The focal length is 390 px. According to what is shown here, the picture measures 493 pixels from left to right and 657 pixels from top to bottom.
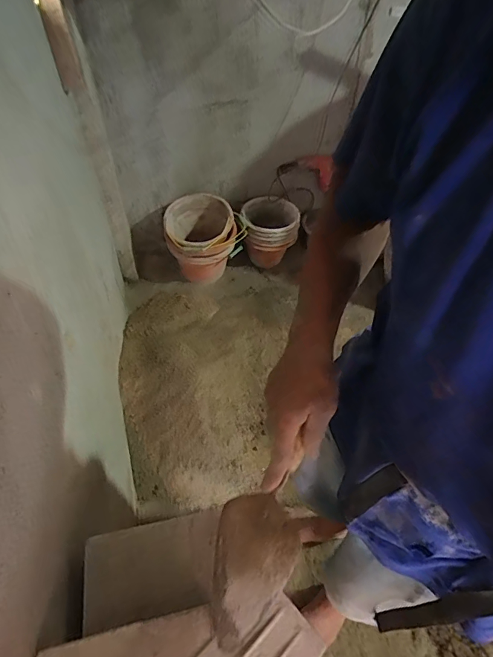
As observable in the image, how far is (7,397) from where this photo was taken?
0.450 meters

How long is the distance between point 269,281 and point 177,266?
47.5 centimetres

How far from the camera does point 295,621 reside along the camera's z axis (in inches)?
17.29

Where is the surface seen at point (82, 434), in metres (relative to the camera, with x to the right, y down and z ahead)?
(-0.428, 0.277, 1.012)

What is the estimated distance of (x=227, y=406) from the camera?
1255mm

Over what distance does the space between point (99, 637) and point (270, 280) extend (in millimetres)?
1521

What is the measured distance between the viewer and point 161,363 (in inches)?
47.33

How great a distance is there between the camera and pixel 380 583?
533mm

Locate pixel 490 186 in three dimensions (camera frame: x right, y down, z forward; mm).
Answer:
(122, -71, 195)

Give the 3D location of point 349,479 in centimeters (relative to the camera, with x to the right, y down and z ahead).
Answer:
(12.9, 18.9, 48.7)

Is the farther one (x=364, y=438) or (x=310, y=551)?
(x=310, y=551)

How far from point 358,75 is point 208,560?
1681 millimetres

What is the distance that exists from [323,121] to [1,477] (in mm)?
1553

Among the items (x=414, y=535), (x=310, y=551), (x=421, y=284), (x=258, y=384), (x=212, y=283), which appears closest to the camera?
(x=421, y=284)

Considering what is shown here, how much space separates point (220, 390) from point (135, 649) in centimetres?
85.8

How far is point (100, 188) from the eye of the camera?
1.281m

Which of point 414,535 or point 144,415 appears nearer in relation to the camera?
point 414,535

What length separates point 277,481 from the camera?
420 millimetres

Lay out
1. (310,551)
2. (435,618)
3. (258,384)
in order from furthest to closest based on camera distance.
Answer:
1. (258,384)
2. (310,551)
3. (435,618)

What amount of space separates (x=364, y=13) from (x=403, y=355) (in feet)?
5.207

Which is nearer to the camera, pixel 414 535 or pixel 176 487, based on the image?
pixel 414 535

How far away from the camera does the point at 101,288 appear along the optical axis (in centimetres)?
110.5

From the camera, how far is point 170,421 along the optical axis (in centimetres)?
119.9
